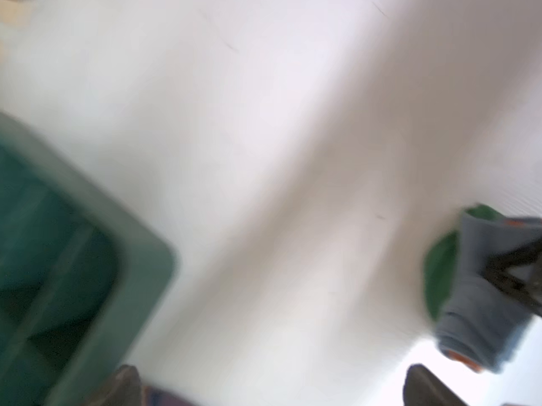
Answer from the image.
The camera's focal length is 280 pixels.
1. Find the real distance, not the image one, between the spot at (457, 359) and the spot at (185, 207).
About 0.246 m.
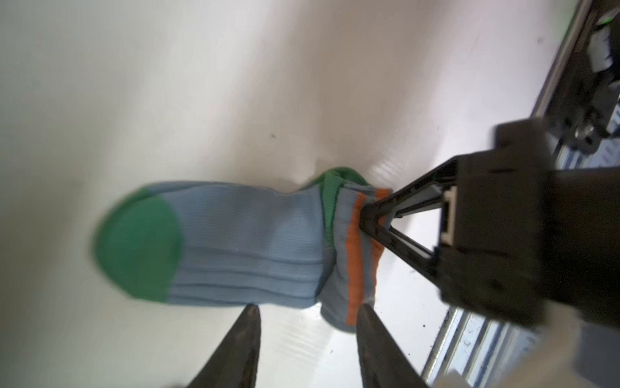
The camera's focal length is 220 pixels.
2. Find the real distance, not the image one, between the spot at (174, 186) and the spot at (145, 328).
About 0.099 m.
